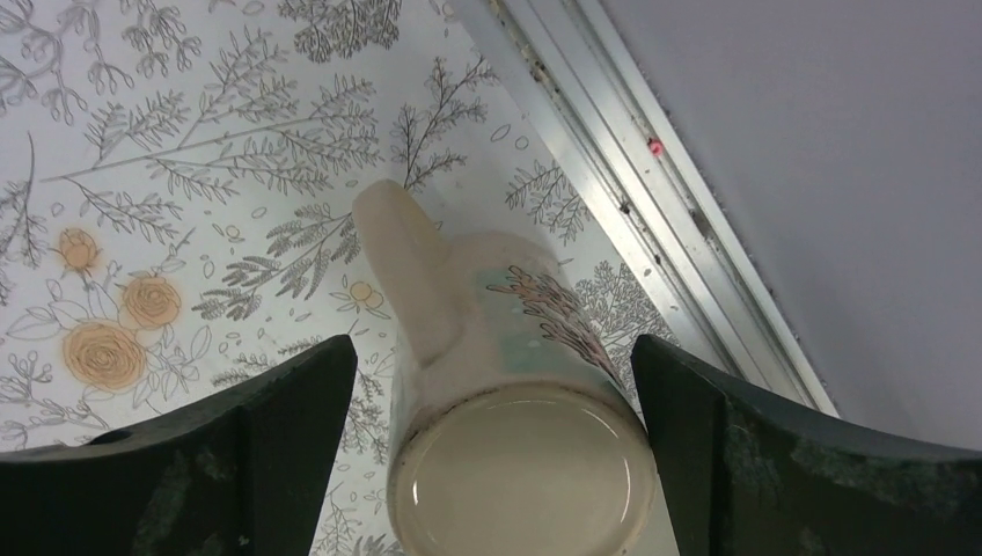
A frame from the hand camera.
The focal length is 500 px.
Prompt: How far is the cream mug at (522, 480) from the end of the gripper fingers? [cm] Answer in a sentence.
Response: The gap is 3.9 cm.

